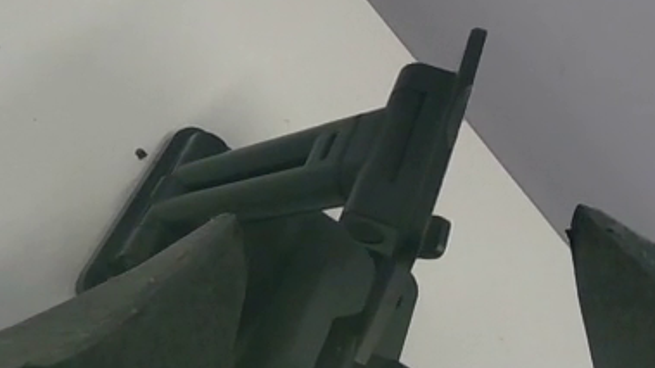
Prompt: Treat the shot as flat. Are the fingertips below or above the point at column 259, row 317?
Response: Above.

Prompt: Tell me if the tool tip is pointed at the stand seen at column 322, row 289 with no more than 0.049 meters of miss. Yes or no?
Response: No.

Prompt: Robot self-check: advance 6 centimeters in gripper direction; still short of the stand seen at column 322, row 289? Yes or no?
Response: No.

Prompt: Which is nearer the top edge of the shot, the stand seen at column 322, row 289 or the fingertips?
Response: The fingertips.

